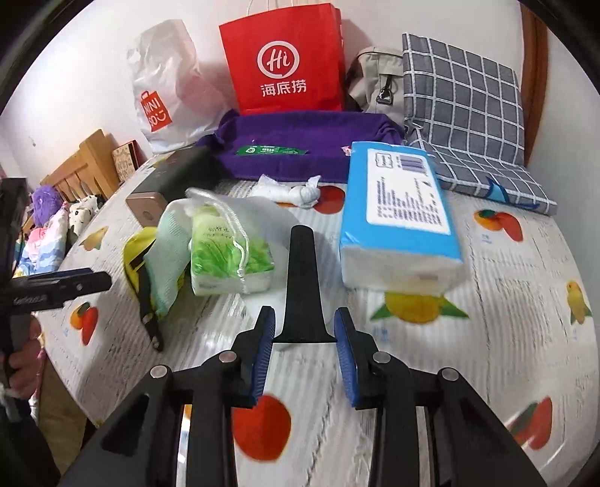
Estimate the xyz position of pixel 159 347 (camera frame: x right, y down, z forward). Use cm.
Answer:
(-12.8, 8.2, 16.3)

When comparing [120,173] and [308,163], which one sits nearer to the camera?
[308,163]

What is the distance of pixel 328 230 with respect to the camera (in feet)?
0.771

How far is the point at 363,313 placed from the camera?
6.80 inches

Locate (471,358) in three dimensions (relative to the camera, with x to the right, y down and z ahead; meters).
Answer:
(0.130, 0.081, 0.133)

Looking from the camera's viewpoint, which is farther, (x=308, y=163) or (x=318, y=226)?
(x=308, y=163)

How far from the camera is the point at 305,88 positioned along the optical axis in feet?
1.211

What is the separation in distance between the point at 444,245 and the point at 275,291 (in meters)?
0.119

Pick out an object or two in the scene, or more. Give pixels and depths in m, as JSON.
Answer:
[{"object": "blue tissue pack", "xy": [401, 210], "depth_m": 0.159}, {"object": "grey bag", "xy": [379, 79], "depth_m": 0.334}, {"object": "checked cushion", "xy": [465, 112], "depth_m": 0.270}, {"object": "crumpled white wrapper", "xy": [293, 191], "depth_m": 0.255}, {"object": "black strap", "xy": [304, 289], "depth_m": 0.150}, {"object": "green tissue pack", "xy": [225, 255], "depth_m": 0.147}]

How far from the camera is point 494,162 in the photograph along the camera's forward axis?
28.9cm

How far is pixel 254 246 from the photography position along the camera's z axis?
0.481ft

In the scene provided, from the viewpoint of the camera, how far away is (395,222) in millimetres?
152

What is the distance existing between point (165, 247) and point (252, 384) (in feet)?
0.513

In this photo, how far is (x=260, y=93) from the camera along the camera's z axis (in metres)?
0.393

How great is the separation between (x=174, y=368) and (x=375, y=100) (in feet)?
1.663

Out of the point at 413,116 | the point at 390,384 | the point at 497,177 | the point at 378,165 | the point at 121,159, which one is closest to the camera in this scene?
the point at 390,384

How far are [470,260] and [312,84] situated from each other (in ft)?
1.328

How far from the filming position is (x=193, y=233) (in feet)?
0.526
